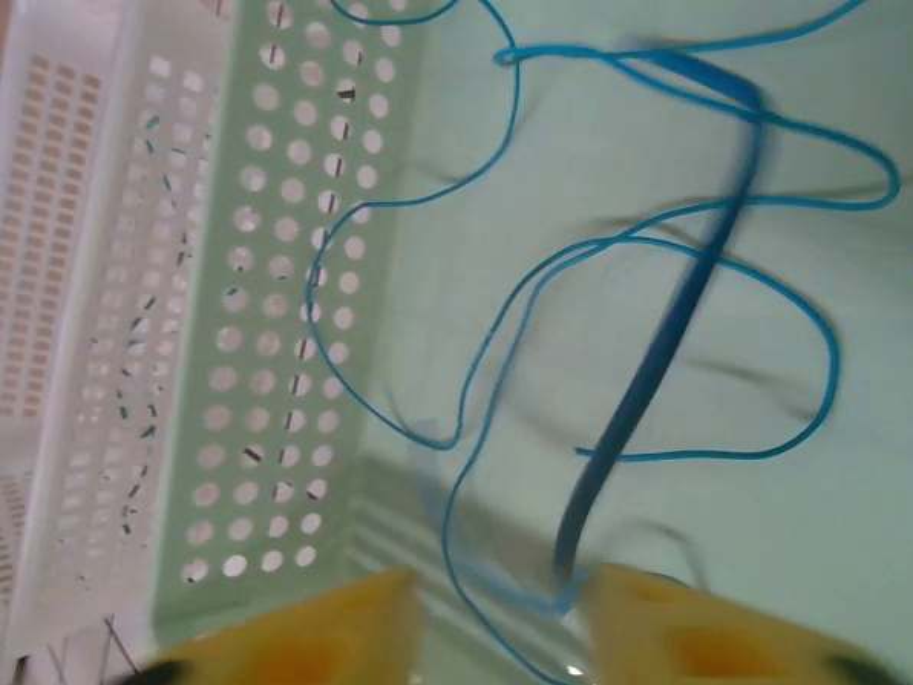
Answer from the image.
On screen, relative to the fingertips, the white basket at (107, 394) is higher.
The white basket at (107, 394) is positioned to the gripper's left.
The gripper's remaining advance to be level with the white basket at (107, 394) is 0.159m.
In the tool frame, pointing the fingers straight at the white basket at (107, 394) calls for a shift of 0.167m to the left and 0.051m down.
